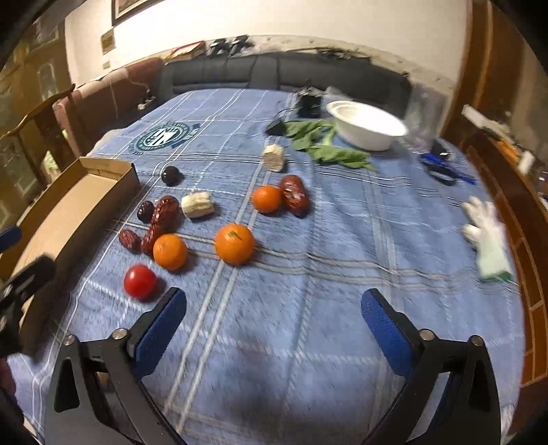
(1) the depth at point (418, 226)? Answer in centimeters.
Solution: Seen from the camera, point (418, 226) lies at a depth of 21.2cm.
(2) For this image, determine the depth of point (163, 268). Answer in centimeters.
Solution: The range from the camera to point (163, 268) is 17.7cm.
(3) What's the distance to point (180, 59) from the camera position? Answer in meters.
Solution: Point (180, 59) appears at a camera distance of 1.062m.
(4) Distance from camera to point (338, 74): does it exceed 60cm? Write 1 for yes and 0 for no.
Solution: 1
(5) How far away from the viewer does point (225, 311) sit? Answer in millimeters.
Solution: From the lens, point (225, 311) is about 156mm away.
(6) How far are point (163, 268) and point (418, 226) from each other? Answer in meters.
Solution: The straight-line distance between point (163, 268) and point (418, 226) is 0.285m.
